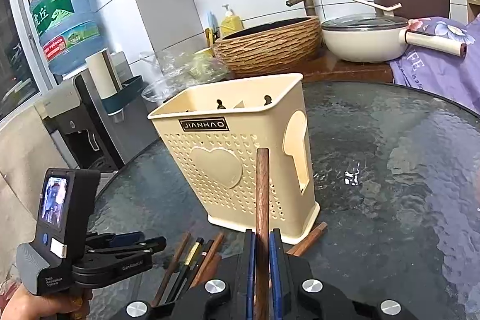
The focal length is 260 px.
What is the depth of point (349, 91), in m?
0.54
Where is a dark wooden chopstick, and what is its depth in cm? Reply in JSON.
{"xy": [263, 185], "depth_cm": 12.1}
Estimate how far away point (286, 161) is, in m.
0.20
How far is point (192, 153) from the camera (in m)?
0.23
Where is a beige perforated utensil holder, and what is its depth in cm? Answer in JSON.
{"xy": [236, 152], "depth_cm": 20.6}
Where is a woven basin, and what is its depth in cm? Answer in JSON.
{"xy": [269, 44], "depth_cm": 70.1}
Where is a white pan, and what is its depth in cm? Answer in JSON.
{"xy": [364, 40], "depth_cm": 58.8}
